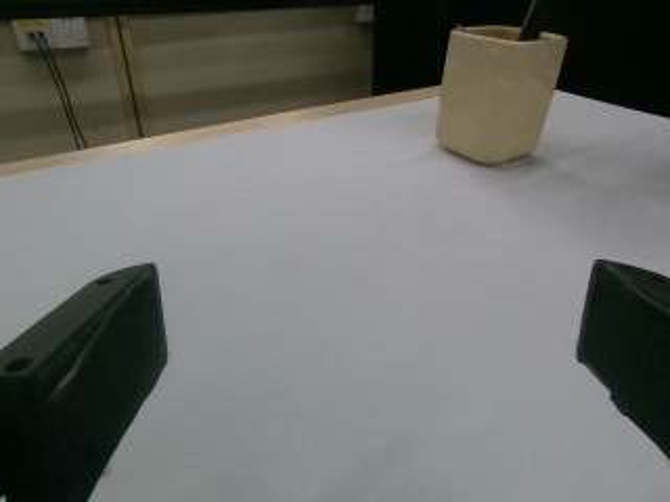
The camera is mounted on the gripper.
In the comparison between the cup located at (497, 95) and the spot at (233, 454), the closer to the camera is the spot at (233, 454).
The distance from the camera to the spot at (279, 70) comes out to 1609 mm.
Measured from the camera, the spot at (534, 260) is 300 mm away.
